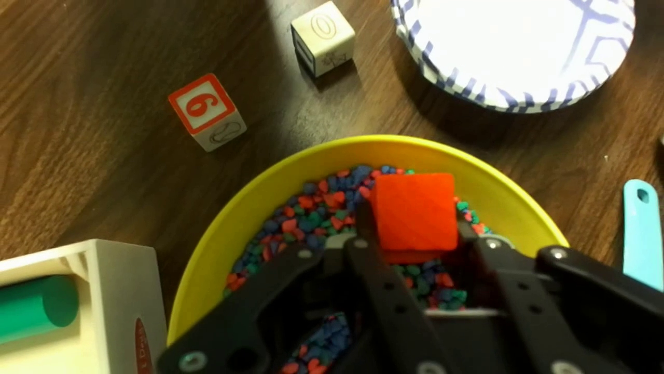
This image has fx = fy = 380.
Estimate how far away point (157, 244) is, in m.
0.233
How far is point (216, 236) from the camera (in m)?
0.163
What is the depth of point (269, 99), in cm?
25.6
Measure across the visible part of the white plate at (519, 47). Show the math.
True size: about 12.6 cm
Edges: (412, 56), (625, 56)
Size in the image = 625 - 412 = 213 px
